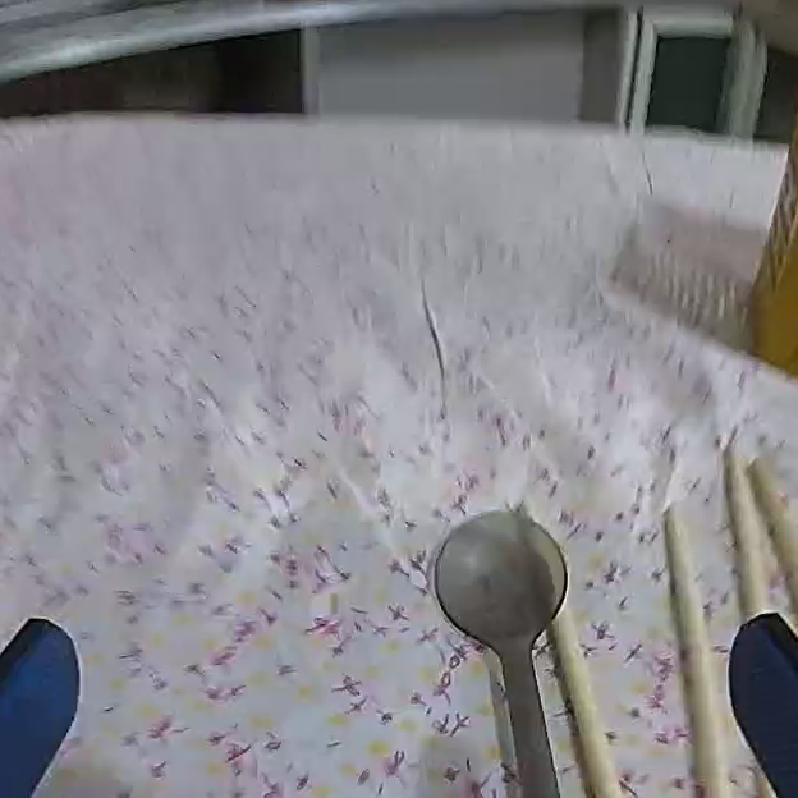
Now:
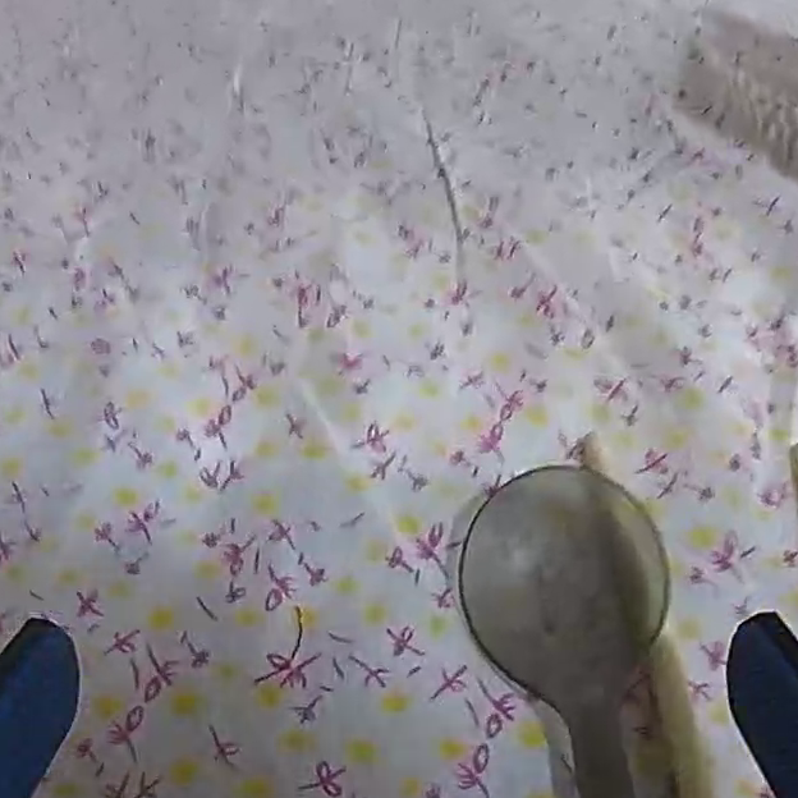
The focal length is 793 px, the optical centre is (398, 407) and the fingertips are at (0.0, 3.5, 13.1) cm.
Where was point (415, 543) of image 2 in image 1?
[408, 560]
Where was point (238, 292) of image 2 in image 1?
[294, 410]
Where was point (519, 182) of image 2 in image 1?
[487, 341]
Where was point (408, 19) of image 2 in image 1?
[414, 212]
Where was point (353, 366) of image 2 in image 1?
[370, 456]
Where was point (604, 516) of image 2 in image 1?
[529, 546]
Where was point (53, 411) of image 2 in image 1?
[167, 475]
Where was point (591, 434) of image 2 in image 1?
[524, 501]
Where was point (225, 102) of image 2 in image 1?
[276, 273]
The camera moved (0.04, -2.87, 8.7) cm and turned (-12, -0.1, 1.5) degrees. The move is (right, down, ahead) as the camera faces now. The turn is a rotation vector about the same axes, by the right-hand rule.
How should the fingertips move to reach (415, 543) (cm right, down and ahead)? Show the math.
Match in image 1: (408, 560)
Lens distortion: small
With the camera's turn undone = (408, 560) rotated by (12, 0.1, -1.5) degrees = (411, 392)
Shift in y = 392 - 543 = -151 px
Pixels from centre = 392 - 407 = -15 px
Depth = (focal length * move down - pixels from centre * move ahead) / shift = (793 * (-2.87) - (-15) * 8.7) / (-151) = (-2275.91 - (-130.5)) / (-151) = -2145.41 / (-151) = 14.2 cm
Right of the camera = (x - centre x) * depth / focal length = (415 - 398) * 14.2 / 793 = 0.3 cm
Down from the camera = (y - centre y) * depth / focal length = (543 - 407) * 14.2 / 793 = 2.4 cm
From the fingertips = (right, down, depth) - fingertips = (0.3, 2.4, 14.2) - (0.0, 3.5, 13.1) = (0.3, -1.1, 1.1) cm
Between the fingers? maybe
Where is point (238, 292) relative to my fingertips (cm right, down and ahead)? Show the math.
Match in image 1: (294, 410)
Lens distortion: small
With the camera's turn undone = (294, 410) rotated by (12, 0.1, -1.5) degrees = (291, 244)
Shift in x = 291 - 238 = 53 px
Pixels from centre = 291 - 398 = -107 px
Depth = (focal length * move right - pixels from centre * move ahead) / shift = (793 * 0.04 - (-107) * 8.7) / 53 = (31.72 - (-930.9)) / 53 = 962.62 / 53 = 18.2 cm
Right of the camera = (x - centre x) * depth / focal length = (238 - 398) * 18.2 / 793 = -3.7 cm
Down from the camera = (y - centre y) * depth / focal length = (292 - 407) * 18.2 / 793 = -2.6 cm
From the fingertips = (right, down, depth) - fingertips = (-3.7, -2.6, 18.2) - (0.0, 3.5, 13.1) = (-3.7, -6.1, 5.1) cm
Between the fingers? no
